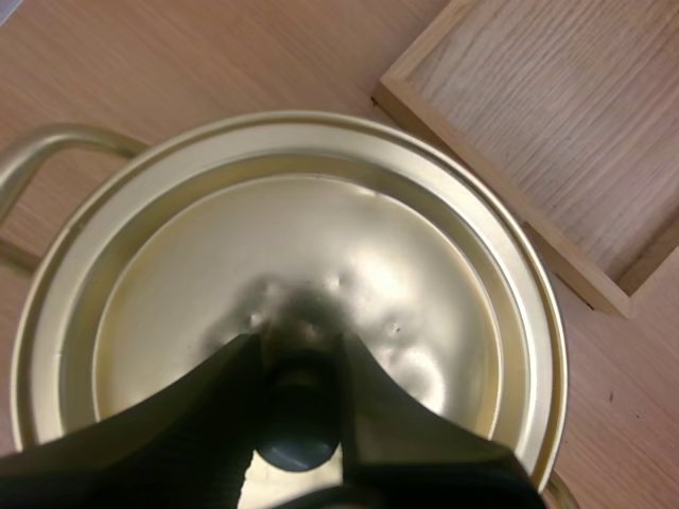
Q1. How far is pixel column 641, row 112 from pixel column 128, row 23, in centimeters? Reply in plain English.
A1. Looks like 24.9 cm.

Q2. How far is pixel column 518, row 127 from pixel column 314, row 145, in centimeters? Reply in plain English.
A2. Looks like 11.5 cm.

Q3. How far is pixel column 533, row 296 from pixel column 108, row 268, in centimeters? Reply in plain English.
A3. Looks like 14.1 cm.

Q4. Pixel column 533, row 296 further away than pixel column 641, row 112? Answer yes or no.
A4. no

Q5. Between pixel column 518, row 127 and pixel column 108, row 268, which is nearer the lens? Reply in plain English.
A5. Pixel column 108, row 268.

